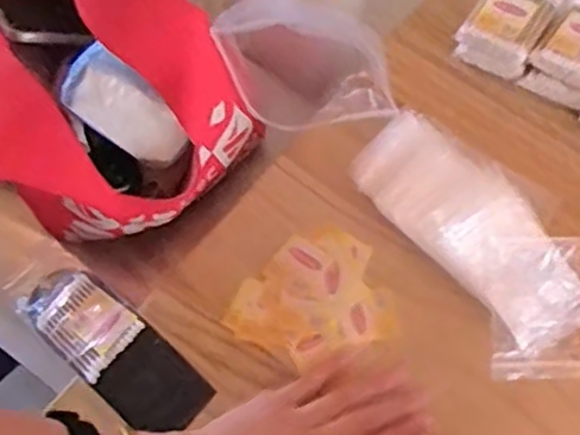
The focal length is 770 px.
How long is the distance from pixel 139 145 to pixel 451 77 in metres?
0.283

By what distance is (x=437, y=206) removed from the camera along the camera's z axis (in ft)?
1.858

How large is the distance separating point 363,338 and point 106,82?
26.4cm

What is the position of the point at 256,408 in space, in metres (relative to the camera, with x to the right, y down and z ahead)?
(-0.024, 0.134, 0.535)

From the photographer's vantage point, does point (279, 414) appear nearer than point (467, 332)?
Yes

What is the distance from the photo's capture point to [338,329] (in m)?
0.579

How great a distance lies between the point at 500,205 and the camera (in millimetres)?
565

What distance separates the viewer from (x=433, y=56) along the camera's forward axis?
2.207 ft

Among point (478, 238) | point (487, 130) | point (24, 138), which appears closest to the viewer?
point (24, 138)

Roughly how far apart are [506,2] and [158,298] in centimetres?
37.6

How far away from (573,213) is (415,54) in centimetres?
18.5

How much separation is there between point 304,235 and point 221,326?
0.097 metres

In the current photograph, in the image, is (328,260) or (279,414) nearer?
(279,414)

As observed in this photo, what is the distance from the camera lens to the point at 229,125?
0.604m

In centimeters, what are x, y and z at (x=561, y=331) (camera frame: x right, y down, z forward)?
(19.5, 8.2, 56.8)

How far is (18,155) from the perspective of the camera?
0.498 metres

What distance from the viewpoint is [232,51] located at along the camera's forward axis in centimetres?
58.2

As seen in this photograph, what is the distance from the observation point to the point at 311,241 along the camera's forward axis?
60.6cm

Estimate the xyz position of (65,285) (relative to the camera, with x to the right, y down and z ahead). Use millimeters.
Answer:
(-179, 54, 597)

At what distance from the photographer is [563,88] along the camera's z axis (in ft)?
2.121

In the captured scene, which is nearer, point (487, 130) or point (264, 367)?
point (264, 367)

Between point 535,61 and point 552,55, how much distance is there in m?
0.014

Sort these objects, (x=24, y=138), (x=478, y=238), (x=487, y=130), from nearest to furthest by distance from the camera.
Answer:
1. (x=24, y=138)
2. (x=478, y=238)
3. (x=487, y=130)
